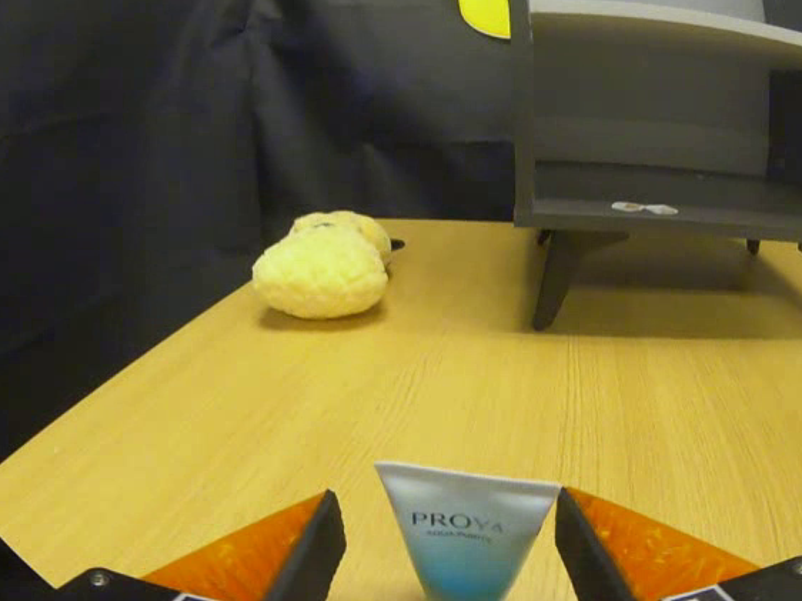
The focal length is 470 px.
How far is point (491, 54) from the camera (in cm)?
74.1
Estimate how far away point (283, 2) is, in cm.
73.6
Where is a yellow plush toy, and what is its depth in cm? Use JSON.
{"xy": [318, 271], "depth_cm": 41.5}
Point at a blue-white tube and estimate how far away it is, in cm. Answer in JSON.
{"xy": [471, 517], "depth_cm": 12.5}
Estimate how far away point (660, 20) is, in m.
0.277
